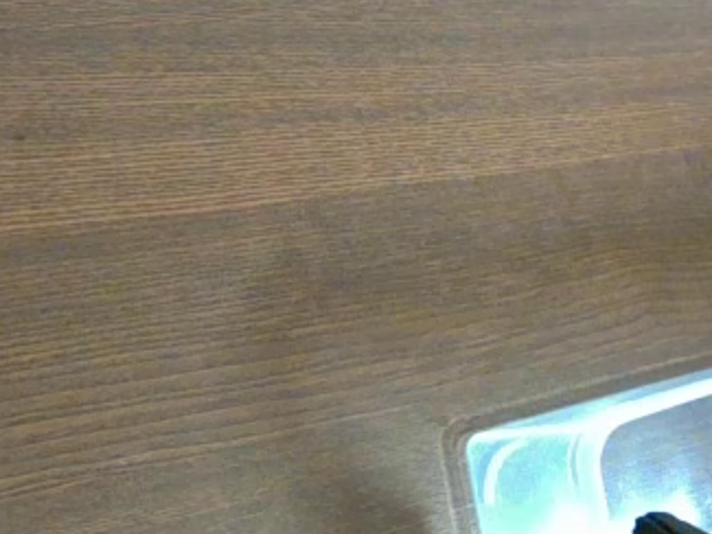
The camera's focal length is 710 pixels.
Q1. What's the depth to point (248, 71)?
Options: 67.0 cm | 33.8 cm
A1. 33.8 cm

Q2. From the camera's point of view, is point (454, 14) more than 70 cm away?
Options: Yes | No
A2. No

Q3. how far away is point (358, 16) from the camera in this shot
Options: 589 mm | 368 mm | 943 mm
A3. 368 mm

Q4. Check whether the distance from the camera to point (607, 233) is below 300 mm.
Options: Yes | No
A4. No

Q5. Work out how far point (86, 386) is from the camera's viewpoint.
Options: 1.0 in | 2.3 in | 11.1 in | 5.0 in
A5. 11.1 in

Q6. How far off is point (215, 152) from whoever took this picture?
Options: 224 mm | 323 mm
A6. 323 mm

